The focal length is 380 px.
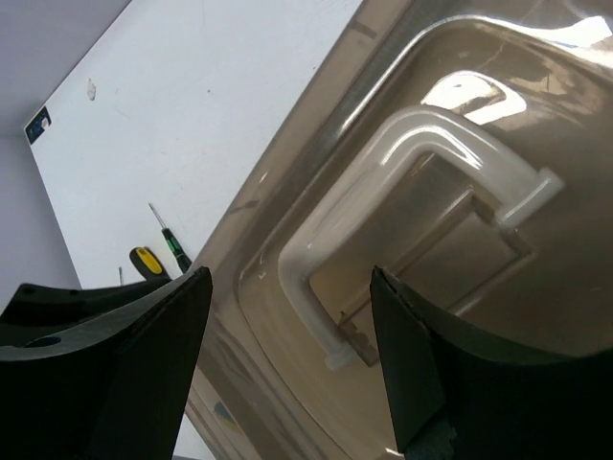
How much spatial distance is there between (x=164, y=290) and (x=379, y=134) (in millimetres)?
96

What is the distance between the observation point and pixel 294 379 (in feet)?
0.66

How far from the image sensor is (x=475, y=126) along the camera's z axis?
0.415 ft

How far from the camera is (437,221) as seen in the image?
0.14m

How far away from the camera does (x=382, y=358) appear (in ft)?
0.44

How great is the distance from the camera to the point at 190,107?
48.6 centimetres

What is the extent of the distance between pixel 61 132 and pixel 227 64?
0.42 meters

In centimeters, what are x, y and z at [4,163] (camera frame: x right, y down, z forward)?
(-60.4, -14.4, 74.0)

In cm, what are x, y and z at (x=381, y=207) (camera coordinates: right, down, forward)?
(3.0, -1.1, 15.0)

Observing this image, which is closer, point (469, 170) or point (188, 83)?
point (469, 170)

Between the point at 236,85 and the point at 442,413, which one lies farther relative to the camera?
the point at 236,85

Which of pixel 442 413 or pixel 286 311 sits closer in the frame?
pixel 442 413

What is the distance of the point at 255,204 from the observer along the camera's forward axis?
193 mm

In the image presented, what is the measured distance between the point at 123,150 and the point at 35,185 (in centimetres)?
33.6

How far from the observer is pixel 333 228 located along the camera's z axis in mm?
162

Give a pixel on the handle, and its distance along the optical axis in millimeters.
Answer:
(383, 182), 145 millimeters

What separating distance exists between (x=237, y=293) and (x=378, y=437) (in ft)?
0.34

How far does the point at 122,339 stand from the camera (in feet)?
0.27
